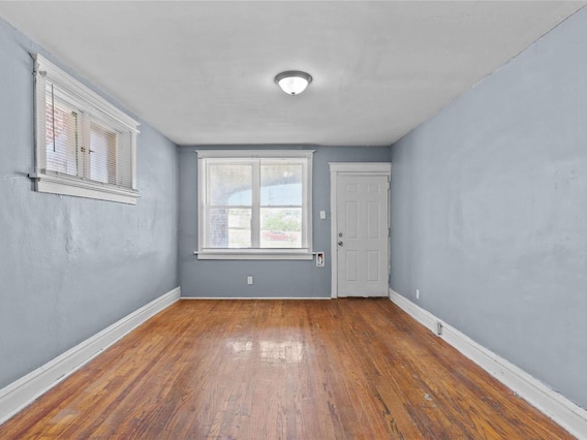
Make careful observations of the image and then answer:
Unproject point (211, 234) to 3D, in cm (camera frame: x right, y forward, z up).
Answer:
(-136, 557, -25)

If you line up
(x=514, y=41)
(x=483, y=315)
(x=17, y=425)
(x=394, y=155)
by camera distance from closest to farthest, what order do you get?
(x=17, y=425), (x=514, y=41), (x=483, y=315), (x=394, y=155)

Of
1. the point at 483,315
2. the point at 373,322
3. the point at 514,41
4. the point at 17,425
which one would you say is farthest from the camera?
the point at 373,322

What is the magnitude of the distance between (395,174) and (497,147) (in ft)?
8.59

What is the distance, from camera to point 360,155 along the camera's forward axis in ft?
18.3

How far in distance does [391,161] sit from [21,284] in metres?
4.98

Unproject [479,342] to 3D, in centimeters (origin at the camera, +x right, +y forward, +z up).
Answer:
(161, 303, -107)

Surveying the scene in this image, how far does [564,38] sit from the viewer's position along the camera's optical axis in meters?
2.17

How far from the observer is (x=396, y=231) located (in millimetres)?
5340

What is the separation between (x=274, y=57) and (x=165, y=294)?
12.1 feet

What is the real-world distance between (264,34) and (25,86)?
1682 millimetres

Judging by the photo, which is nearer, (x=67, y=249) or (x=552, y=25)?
(x=552, y=25)

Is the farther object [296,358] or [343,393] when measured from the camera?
[296,358]

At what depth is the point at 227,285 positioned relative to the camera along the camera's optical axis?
215 inches

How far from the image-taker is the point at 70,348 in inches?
108

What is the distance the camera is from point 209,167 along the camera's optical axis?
18.3 feet

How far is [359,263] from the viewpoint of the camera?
5606mm

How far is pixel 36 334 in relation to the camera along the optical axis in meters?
2.36

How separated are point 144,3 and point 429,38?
1.82 m

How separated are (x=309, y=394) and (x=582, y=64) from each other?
2.69 metres

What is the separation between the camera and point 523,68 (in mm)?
2522

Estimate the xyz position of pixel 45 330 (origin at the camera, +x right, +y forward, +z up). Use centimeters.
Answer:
(-183, 245, -81)

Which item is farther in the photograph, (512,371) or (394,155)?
(394,155)
